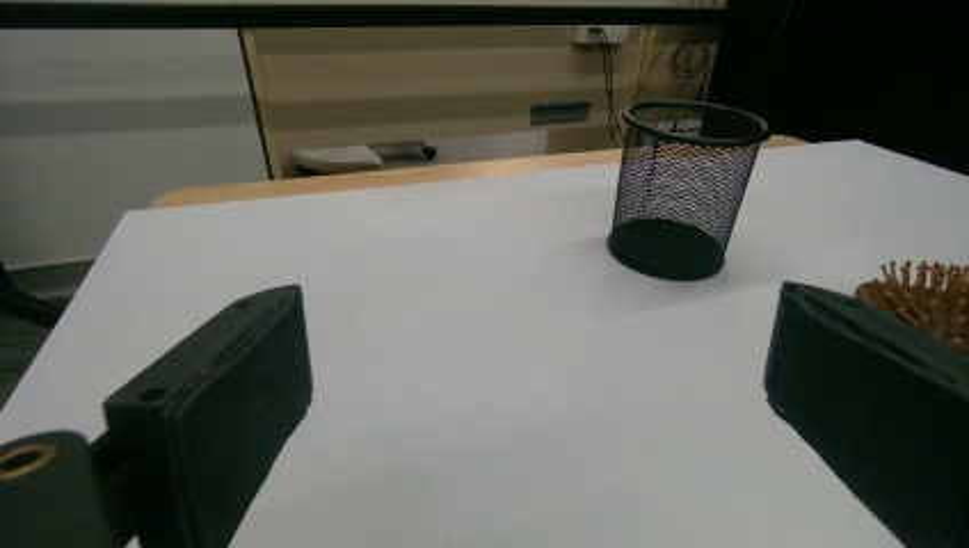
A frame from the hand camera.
1. If a printed copy of the photo were rotated by 180 degrees once, where would the cup be, left or right?
left
2. A tool is carried from the cup straight over to the wooden hairbrush. Does it head left or right in the picture?
right
3. Rejecting the object shown higher in the frame, which of the wooden hairbrush or the cup would be chosen?
the wooden hairbrush
4. After a top-bottom mirror of this image, would the wooden hairbrush sit in the left or right half?
right
